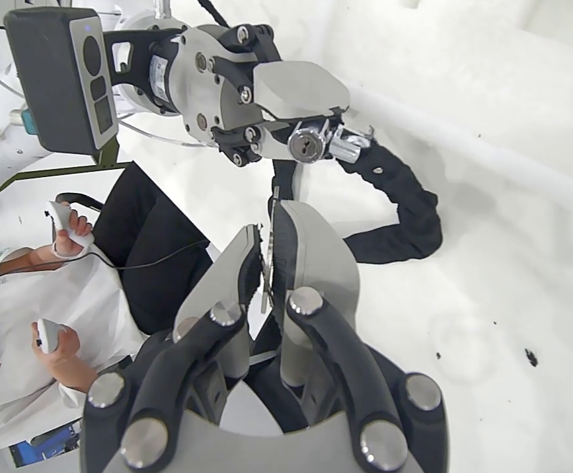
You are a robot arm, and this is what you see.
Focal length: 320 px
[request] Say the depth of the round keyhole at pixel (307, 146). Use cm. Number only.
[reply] 16.6
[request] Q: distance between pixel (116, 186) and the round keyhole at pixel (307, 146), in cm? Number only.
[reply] 71.2
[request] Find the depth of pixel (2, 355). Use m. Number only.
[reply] 0.608
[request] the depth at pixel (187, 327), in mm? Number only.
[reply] 85
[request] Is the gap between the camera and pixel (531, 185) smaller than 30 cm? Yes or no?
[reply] Yes
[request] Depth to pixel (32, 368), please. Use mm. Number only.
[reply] 629
